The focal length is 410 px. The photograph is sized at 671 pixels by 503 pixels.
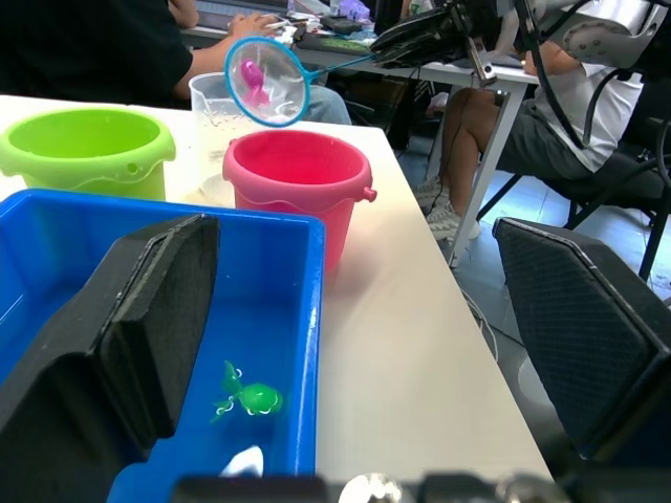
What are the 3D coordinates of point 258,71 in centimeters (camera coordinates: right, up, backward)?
(-6.5, 15.8, -36.5)

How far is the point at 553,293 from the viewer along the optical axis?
0.077 metres

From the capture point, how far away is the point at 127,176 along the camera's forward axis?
300 mm

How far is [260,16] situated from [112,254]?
99.5cm

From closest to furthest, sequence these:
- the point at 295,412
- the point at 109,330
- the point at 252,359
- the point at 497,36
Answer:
the point at 109,330 < the point at 295,412 < the point at 252,359 < the point at 497,36

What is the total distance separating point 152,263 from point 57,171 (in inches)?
10.69

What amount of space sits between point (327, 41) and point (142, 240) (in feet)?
3.798

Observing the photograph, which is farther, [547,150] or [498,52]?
[547,150]

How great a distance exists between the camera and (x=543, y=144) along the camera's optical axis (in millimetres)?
1285

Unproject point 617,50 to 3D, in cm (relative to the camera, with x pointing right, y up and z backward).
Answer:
(24.6, 17.1, -34.9)

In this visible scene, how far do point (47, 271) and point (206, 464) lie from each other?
18.6 cm

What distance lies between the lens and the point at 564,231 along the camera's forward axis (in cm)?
7.9

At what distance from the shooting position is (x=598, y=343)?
6.5cm

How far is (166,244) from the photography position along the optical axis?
7.2 centimetres

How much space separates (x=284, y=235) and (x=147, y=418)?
22.1 centimetres

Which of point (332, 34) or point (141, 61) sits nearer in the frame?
point (141, 61)

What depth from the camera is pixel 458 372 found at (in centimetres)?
30.0

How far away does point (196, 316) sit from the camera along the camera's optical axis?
0.081 metres

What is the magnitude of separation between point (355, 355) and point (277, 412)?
83mm

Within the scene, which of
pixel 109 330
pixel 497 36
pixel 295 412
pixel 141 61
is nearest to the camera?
pixel 109 330

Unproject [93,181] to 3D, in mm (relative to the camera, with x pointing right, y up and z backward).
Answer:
(-169, 48, -291)

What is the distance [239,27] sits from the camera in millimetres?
896

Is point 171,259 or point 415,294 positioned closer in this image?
point 171,259
